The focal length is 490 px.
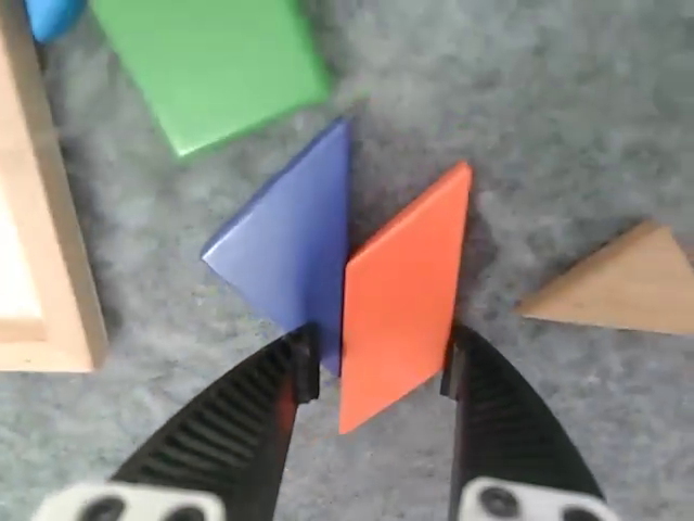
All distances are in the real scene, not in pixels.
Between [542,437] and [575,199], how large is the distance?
0.050 m

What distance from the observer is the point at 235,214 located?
11.2cm

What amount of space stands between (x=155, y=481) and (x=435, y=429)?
0.082 m

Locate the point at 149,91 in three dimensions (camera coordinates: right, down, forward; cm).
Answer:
(-3.9, -3.3, 10.0)

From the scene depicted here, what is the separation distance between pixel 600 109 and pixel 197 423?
9.8cm

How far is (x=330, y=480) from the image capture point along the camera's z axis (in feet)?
0.491

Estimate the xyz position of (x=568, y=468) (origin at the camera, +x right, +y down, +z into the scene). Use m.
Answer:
(0.037, 0.035, 0.081)

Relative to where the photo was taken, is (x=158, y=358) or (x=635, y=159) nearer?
(x=635, y=159)

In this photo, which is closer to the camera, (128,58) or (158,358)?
(128,58)

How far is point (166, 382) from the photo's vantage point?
135mm

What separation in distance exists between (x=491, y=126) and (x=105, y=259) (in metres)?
0.094

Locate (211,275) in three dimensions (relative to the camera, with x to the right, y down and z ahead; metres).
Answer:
(-0.031, 0.005, 0.119)

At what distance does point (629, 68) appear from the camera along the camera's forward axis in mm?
94

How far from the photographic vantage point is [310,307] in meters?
0.120

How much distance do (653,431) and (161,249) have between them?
13.8 centimetres

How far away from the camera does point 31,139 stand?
0.329 feet

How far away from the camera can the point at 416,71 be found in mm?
96

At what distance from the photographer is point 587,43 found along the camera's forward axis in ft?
0.305

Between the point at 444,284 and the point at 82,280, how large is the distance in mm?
87

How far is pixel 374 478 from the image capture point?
0.148 m
